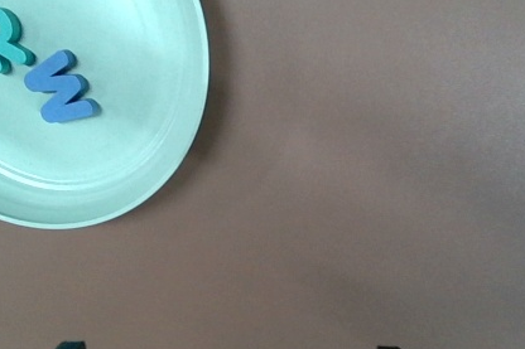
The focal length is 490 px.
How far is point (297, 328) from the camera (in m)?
0.331
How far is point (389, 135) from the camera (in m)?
0.281
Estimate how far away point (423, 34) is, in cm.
26.2
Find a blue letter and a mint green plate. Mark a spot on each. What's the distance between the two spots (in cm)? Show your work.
Blue letter: at (59, 87), depth ≈ 27.5 cm
Mint green plate: at (153, 170), depth ≈ 27.9 cm
Difference in the image plane ≈ 7.0 cm
Depth difference = 27.9 - 27.5 = 0.4 cm
Straight-line distance = √(difference in the image plane² + depth difference²) = √(7.0² + 0.4²) = 7.0 cm
